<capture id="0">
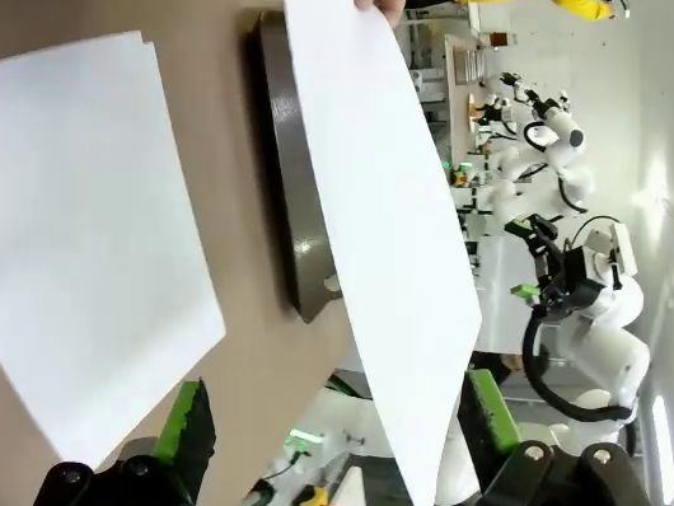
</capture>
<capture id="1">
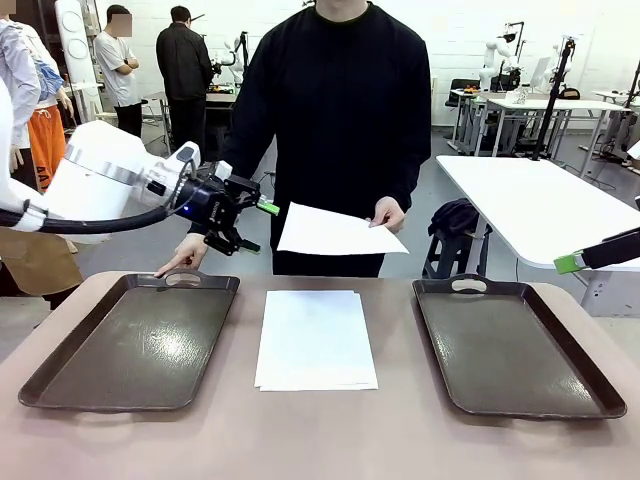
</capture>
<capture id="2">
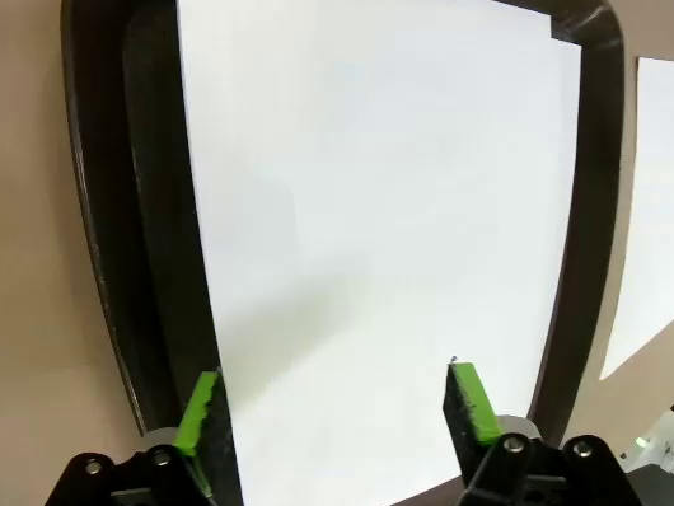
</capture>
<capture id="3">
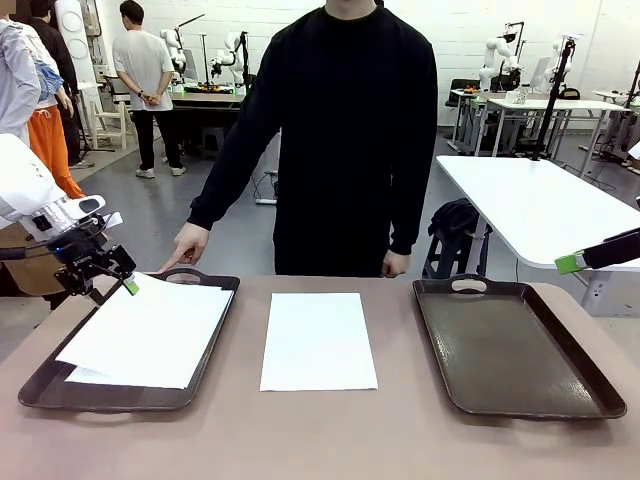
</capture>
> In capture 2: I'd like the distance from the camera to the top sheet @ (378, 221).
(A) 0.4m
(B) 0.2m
B
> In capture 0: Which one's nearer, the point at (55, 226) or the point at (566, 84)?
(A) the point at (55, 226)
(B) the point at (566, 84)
A
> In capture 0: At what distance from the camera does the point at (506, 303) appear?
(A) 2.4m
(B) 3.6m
A
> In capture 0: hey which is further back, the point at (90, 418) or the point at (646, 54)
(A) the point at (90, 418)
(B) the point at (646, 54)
B
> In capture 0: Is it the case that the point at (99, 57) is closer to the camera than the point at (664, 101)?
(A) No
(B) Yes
B
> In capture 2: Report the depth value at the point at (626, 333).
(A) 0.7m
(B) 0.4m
B
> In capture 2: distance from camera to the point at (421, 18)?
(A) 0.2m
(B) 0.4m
A
